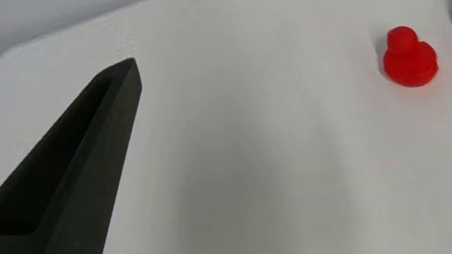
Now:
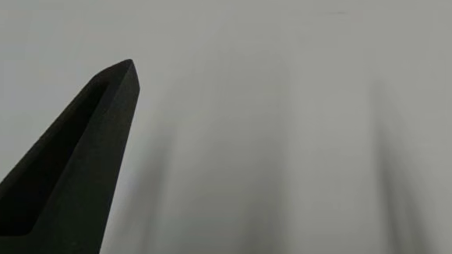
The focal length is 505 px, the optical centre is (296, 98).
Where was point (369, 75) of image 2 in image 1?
out of view
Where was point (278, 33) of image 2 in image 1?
out of view
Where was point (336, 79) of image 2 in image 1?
out of view
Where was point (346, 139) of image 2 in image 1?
out of view
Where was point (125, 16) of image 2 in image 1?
out of view
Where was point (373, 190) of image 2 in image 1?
out of view
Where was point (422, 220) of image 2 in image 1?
out of view
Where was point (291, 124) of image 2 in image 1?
out of view
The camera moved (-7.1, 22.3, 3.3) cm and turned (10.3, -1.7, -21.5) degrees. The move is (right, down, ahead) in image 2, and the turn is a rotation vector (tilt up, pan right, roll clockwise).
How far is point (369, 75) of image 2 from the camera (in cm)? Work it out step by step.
Same point in image 1: out of view, so can't triangulate
Estimated depth ≈ 27.7 cm
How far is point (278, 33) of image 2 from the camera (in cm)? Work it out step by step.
Same point in image 1: out of view, so can't triangulate
Estimated depth ≈ 30.5 cm
